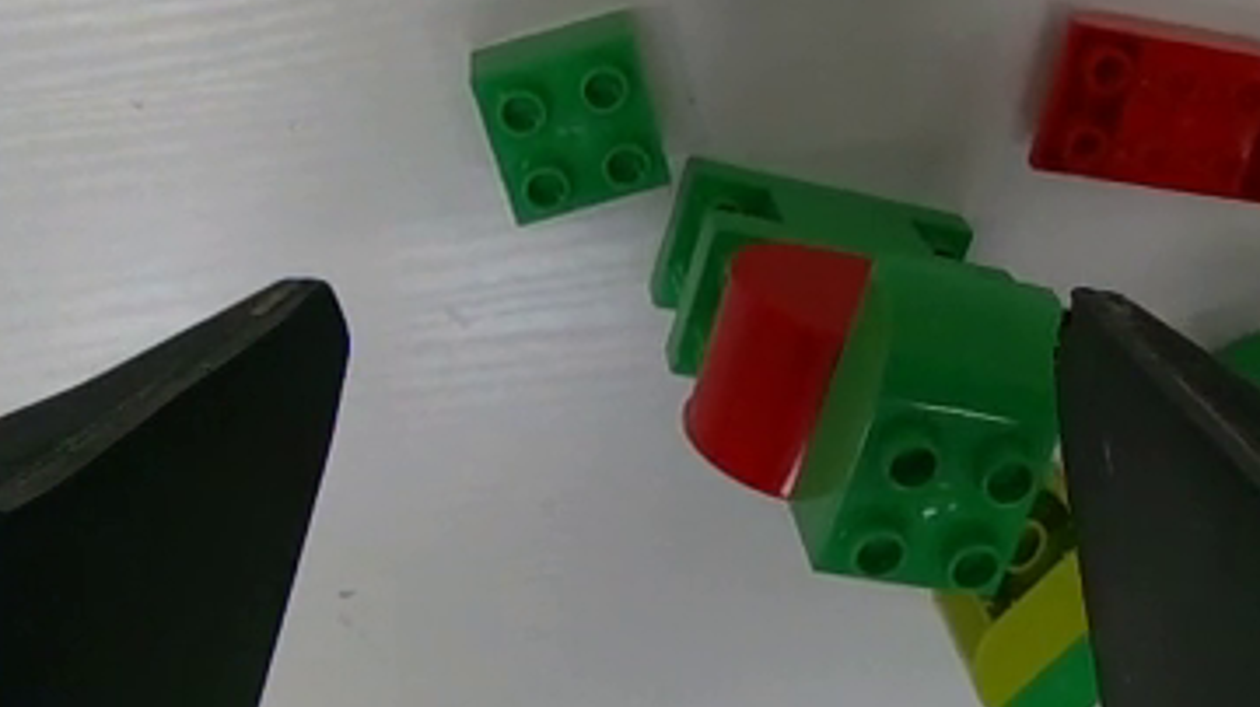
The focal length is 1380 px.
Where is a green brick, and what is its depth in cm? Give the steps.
Location: (565, 99)
Edges: (547, 34), (594, 203)
Apparent span = √((594 − 547)² + (203 − 34)²) = 175 px
True span ≈ 3.4 cm
Depth = focal length × true span ÷ apparent span = 1380 × 3.4 ÷ 175 = 26.8 cm
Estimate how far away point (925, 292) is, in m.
0.212
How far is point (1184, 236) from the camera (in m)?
0.315
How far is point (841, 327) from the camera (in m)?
0.224
